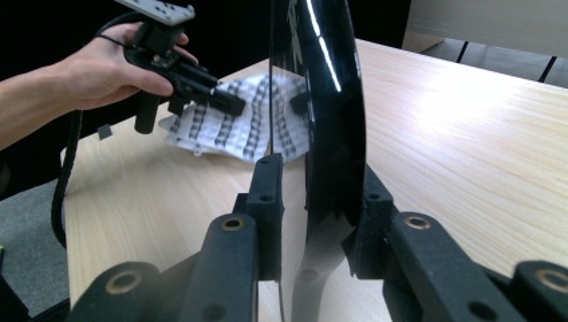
Estimate the camera's range to the spot at pixel 252,231. 67mm
Estimate the camera's range to the spot at pixel 97,234. 321mm
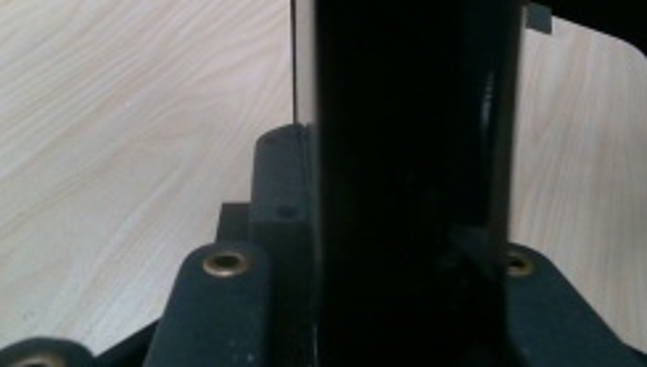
Estimate the camera's range to the spot at pixel 136,254. 241mm
Estimate the camera's range to the spot at pixel 14,128. 275mm
